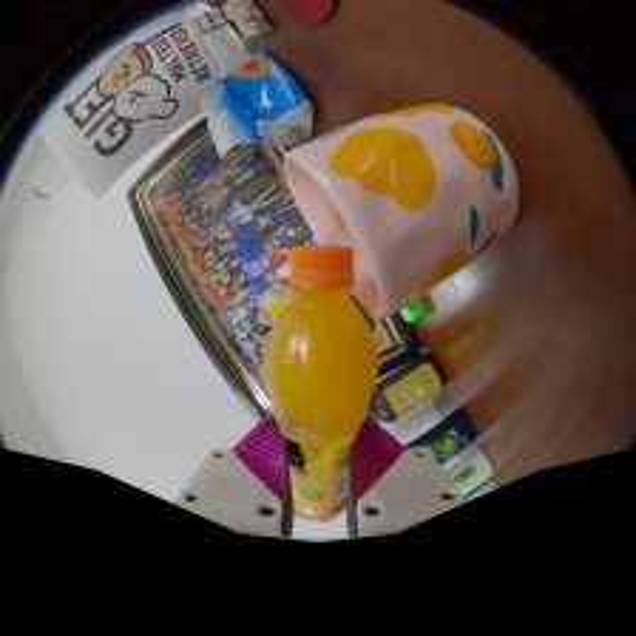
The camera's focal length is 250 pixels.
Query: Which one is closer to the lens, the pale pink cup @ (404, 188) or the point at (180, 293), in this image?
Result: The pale pink cup @ (404, 188).
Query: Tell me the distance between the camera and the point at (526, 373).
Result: About 146 millimetres from the camera.
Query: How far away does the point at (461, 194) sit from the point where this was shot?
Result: Around 75 millimetres.
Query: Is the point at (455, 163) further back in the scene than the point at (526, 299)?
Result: nope
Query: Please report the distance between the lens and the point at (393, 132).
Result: The camera is 73 millimetres from the point at (393, 132).
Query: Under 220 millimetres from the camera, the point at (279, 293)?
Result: nope
